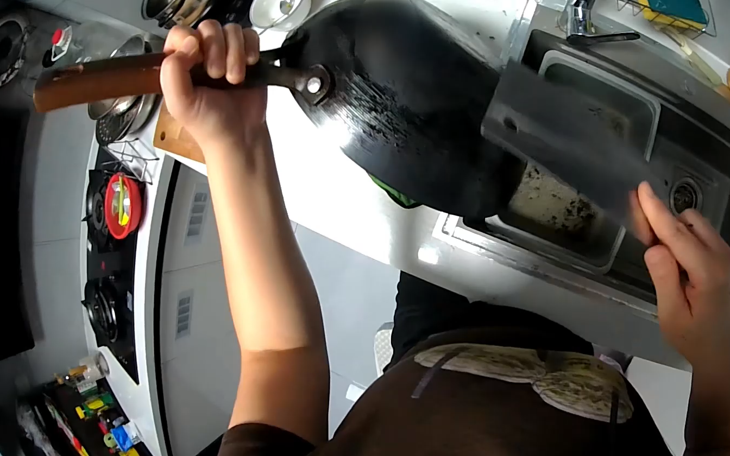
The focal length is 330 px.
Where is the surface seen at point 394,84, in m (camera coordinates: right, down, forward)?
(0.018, -0.104, 0.226)

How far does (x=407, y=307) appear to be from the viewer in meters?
0.703

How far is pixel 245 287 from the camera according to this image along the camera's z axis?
0.924ft

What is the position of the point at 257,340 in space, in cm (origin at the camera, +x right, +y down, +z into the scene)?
(-10.3, 10.3, 28.8)

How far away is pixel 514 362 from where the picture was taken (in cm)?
20.9

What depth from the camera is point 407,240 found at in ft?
1.749

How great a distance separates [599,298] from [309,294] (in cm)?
45.6

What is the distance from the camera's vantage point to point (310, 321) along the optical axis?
305 millimetres

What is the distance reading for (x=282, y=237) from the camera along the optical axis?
0.932 ft

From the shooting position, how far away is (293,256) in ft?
0.975

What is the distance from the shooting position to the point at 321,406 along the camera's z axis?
0.939ft

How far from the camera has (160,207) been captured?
2.689 feet

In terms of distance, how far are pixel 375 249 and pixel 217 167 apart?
0.342 m

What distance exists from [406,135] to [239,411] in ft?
0.887

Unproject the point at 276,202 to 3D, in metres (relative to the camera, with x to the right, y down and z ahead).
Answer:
(-0.077, -0.021, 0.282)
